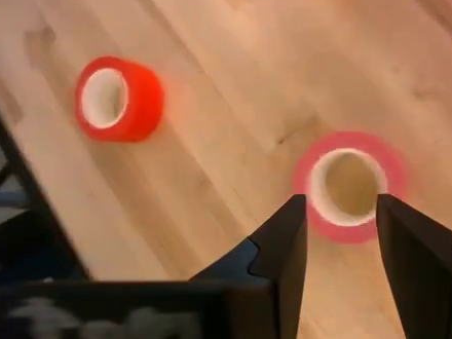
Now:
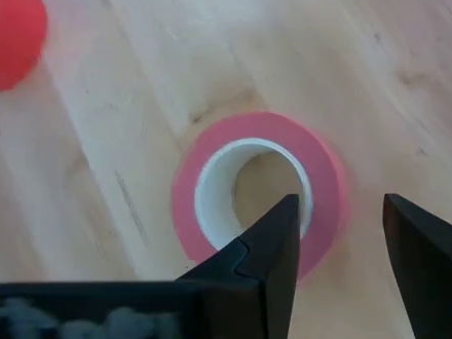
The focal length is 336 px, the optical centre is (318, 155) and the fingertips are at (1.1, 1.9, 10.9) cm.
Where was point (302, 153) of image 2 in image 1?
[376, 153]
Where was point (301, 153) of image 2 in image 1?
[375, 153]
